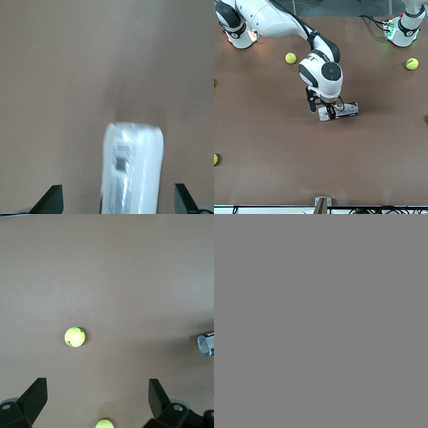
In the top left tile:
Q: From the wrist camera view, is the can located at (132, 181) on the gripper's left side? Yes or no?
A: No
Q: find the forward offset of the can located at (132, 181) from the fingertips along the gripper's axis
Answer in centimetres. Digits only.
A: 4.1
